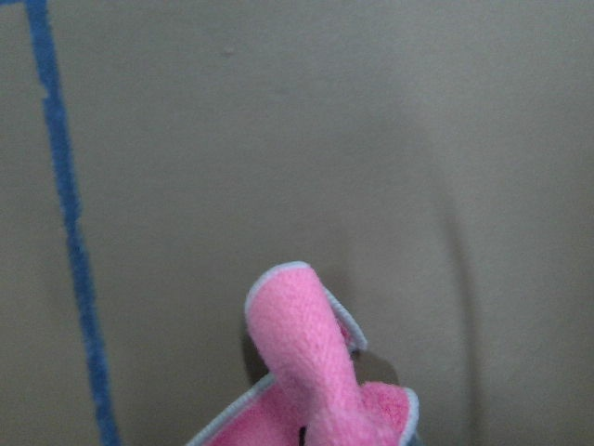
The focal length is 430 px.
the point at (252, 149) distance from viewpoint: 0.190 metres
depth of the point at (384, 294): 0.194 metres
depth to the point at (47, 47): 0.188 metres
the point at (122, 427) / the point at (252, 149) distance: 0.142 metres
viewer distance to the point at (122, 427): 0.198 metres
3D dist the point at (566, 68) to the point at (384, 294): 0.127 metres
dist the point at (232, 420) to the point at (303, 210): 0.101 metres
